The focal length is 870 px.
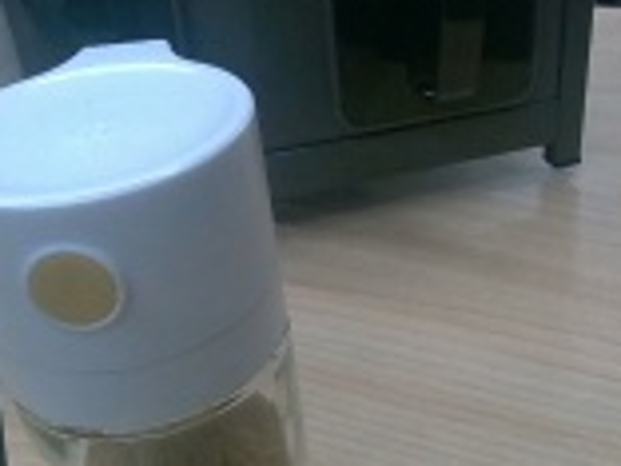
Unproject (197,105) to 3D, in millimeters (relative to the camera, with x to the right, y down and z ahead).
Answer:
(-20, -22, 157)

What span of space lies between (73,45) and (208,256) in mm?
225

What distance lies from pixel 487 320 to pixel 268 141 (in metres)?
0.11

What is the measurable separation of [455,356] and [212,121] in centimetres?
16.9

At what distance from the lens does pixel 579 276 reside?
0.33m

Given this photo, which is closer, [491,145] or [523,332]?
[523,332]

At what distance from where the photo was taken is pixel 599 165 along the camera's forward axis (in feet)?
1.32

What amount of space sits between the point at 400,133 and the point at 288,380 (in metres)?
0.20

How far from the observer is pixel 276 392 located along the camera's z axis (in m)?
0.17

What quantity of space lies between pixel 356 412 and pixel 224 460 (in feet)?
0.36

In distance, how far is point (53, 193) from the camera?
0.14 metres

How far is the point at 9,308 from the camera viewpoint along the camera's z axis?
0.15m

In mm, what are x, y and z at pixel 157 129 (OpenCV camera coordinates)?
(-26, -17, 151)

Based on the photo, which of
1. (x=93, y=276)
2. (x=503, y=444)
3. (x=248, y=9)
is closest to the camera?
(x=93, y=276)

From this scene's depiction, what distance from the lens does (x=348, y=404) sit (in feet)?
0.91

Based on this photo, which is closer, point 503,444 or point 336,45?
point 503,444

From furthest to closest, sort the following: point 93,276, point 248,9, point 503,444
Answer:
point 248,9, point 503,444, point 93,276

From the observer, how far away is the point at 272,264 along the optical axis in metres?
0.17

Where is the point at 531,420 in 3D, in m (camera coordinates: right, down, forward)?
(0.068, 0.058, 0.262)

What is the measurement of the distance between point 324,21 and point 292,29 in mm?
12

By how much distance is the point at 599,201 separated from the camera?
1.223 ft

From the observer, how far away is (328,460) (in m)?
0.26
